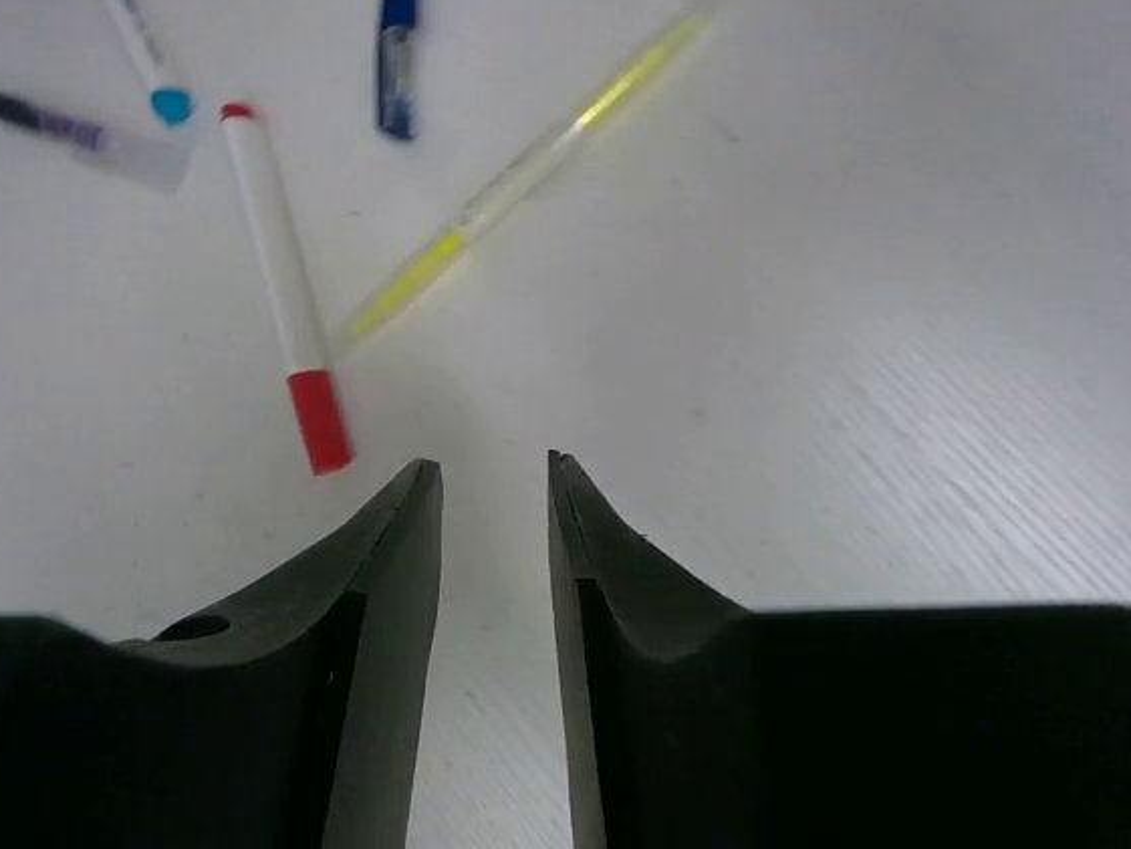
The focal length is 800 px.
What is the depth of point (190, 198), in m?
0.264
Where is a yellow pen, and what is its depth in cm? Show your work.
Pixel: (551, 152)
Endpoints: (344, 337), (711, 6)
Size in pixels = √((711 - 344)² + (337 - 6)²) = 494 px
True size ≈ 14.8 cm
Distance = focal length · true size / size in pixels = 800 · 14.8 / 494 = 24.0 cm
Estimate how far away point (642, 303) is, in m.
0.228
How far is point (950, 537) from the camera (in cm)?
20.5
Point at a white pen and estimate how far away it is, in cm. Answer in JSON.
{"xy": [170, 101], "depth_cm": 26.6}
